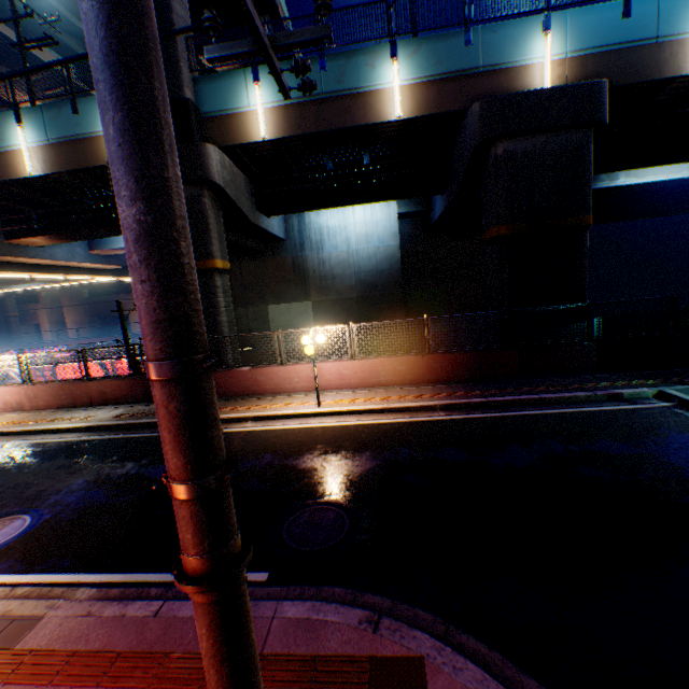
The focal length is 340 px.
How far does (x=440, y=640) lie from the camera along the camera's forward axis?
11.4 ft

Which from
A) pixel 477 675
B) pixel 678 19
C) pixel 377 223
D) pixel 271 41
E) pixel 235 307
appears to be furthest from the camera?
pixel 235 307

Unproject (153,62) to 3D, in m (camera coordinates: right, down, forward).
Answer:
(-0.59, -0.86, 1.06)

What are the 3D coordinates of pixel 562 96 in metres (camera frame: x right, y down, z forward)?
(7.10, -8.08, 11.22)

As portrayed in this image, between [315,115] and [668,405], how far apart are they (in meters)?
14.2

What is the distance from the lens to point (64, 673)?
3.32 m

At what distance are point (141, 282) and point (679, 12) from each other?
18.7 m

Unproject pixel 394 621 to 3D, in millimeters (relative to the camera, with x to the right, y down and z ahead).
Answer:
(509, 2820, 3504)

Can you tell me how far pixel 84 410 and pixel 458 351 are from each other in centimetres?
1363

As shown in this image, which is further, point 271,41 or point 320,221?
point 320,221

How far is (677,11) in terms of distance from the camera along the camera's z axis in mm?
11211

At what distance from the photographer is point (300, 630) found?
3.51 meters

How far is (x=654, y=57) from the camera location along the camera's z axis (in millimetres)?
11500

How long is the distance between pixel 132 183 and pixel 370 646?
163 inches

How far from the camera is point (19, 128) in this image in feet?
45.4

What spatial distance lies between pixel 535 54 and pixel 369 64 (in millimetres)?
5661

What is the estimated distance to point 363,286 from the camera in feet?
73.3

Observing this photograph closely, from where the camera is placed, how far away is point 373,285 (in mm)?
22266

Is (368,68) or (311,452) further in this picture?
(368,68)

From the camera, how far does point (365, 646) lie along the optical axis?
3289 millimetres

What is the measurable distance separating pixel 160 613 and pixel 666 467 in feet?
26.3

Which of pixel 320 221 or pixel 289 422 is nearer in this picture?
pixel 289 422

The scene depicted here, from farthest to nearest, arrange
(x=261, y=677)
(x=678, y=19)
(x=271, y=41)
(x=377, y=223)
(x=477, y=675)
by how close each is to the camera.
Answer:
(x=377, y=223)
(x=678, y=19)
(x=477, y=675)
(x=271, y=41)
(x=261, y=677)
